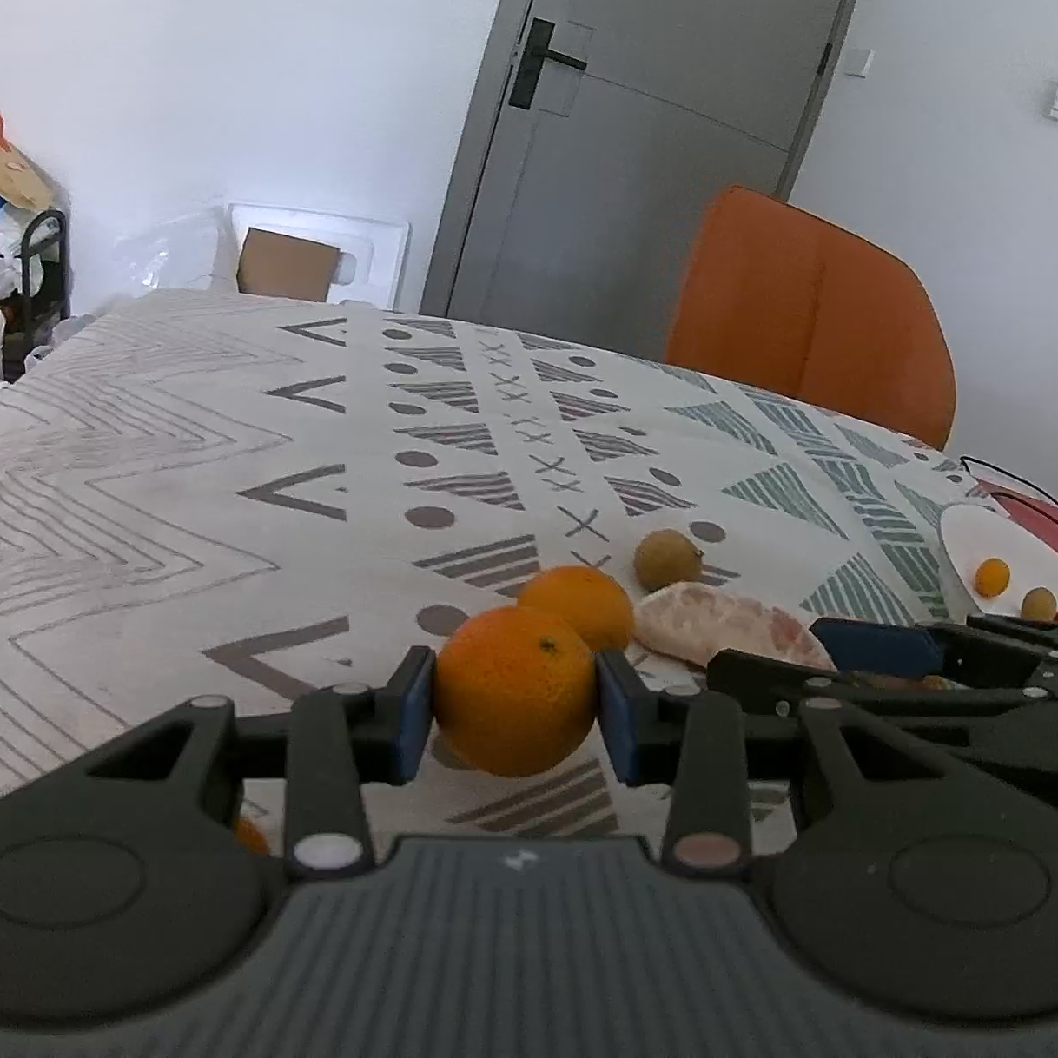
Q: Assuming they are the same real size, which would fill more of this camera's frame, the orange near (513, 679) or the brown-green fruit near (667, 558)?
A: The orange
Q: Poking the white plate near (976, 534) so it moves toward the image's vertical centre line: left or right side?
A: Right
